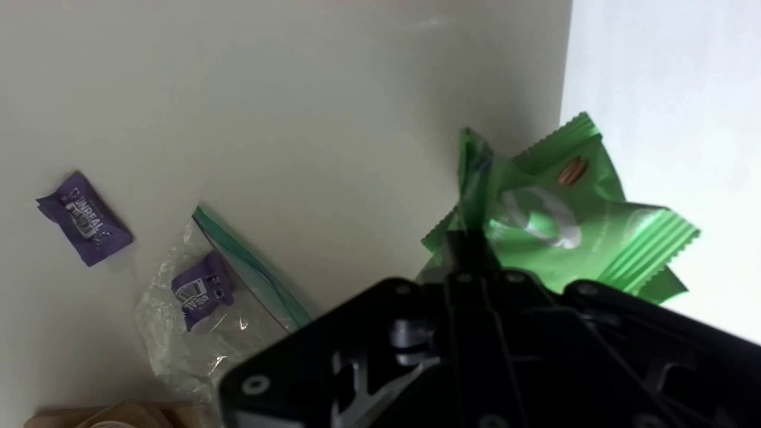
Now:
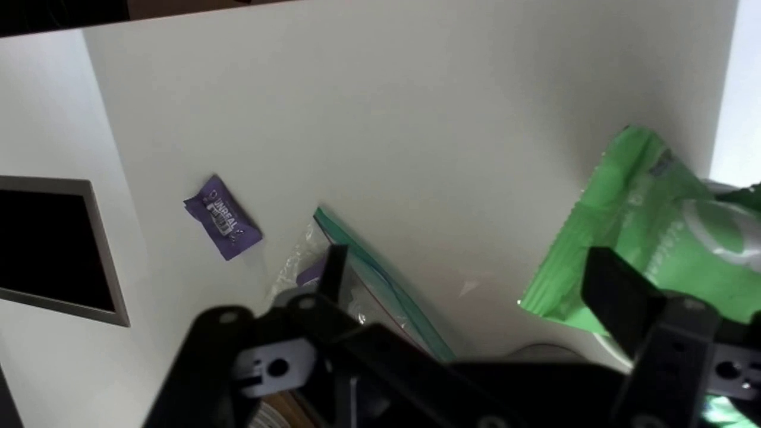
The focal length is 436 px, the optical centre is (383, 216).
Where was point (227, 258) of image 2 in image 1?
[89, 263]
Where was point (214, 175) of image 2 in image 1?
[76, 171]
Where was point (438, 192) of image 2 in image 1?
[323, 191]
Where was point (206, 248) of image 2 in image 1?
[64, 253]
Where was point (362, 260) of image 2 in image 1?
[246, 262]
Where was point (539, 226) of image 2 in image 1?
[417, 223]
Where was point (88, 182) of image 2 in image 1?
out of view
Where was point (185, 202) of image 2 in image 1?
[39, 201]
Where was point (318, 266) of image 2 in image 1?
[197, 269]
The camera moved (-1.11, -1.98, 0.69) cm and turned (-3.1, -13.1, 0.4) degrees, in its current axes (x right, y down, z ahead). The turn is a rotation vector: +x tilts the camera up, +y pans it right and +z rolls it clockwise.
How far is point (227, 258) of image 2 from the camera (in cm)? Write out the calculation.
Same point in image 1: (89, 263)
Lens distortion: small
Corrected for the turn = (89, 263) rotated by (3.1, 13.1, -0.4) degrees = (218, 237)
Disparity in y = 237 - 258 = -21 px
Pixels from centre = 237 - 216 = 21 px
Depth = (focal length * move down - pixels from centre * move ahead) / disparity = (436 * (-1.98) - 21 * 0.69) / (-21) = (-863.28 - 14.49) / (-21) = -877.77 / (-21) = 41.8 cm
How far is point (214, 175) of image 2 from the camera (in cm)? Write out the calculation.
Same point in image 1: (76, 171)
Lens distortion: small
Corrected for the turn = (76, 171) rotated by (3.1, 13.1, -0.4) degrees = (205, 155)
Disparity in y = 155 - 175 = -20 px
Pixels from centre = 155 - 216 = -61 px
Depth = (focal length * move down - pixels from centre * move ahead) / disparity = (436 * (-1.98) - (-61) * 0.69) / (-20) = (-863.28 - (-42.09)) / (-20) = -821.19 / (-20) = 41.1 cm
